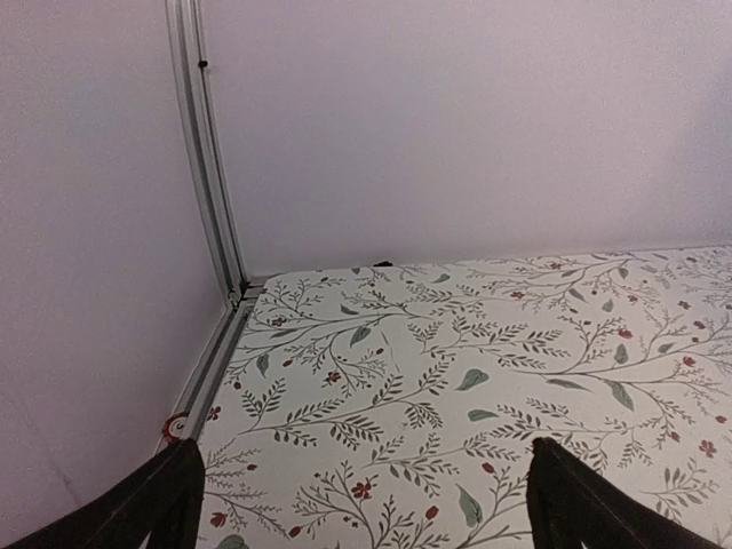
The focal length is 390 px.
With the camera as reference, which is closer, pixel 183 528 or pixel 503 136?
pixel 183 528

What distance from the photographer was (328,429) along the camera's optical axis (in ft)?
0.90

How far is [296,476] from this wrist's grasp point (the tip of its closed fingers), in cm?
17.5

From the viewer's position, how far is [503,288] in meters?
0.42

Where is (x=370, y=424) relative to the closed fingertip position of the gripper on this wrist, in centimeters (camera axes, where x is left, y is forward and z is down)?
(-0.5, 18.2, 6.4)

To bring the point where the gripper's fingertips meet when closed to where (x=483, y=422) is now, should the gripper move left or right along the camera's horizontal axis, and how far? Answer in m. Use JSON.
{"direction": "right", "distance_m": 0.089}

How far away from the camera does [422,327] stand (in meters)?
0.38

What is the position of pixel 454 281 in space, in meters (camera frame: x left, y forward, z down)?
(-0.107, 0.444, 0.015)

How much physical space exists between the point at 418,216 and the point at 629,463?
361mm

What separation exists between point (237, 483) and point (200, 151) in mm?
366

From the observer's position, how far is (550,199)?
0.46 metres

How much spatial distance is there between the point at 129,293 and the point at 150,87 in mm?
209

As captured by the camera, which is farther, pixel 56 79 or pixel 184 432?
pixel 184 432

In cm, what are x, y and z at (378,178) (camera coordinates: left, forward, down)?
(-1.9, 46.0, -10.8)

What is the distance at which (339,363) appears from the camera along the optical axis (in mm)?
340

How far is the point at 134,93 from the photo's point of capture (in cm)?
30.2

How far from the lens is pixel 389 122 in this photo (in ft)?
1.41

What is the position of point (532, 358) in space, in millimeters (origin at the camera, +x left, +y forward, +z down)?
(-150, 317, 79)

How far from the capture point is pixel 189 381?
0.39m

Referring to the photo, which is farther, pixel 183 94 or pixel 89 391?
pixel 183 94

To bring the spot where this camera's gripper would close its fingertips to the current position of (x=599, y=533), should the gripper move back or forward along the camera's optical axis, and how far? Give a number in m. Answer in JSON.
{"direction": "back", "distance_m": 0.039}

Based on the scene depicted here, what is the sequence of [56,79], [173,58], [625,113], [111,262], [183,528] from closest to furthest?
[183,528], [56,79], [111,262], [173,58], [625,113]

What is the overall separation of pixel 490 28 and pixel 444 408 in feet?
1.31

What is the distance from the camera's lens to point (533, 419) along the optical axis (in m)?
0.26

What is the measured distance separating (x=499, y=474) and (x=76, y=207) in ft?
1.16

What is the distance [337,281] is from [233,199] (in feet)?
0.56

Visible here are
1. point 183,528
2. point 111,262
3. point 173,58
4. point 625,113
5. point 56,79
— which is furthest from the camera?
point 625,113
